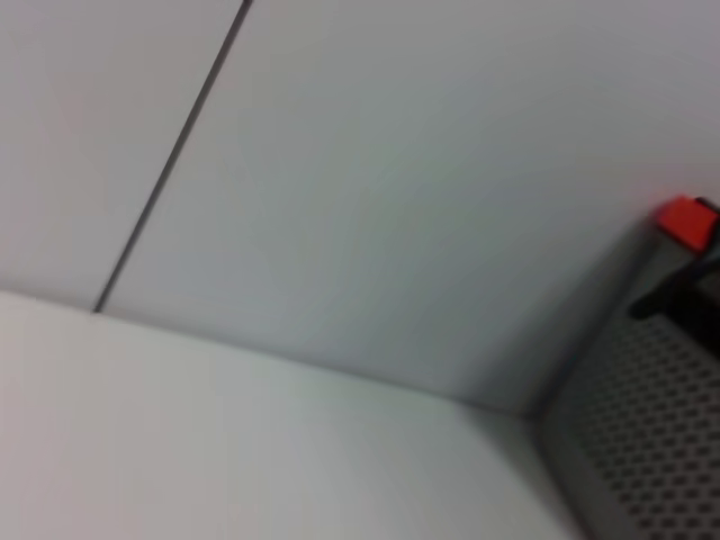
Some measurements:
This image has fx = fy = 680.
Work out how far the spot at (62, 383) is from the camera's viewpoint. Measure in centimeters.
34.3 centimeters
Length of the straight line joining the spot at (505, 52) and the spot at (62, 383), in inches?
12.0 inches
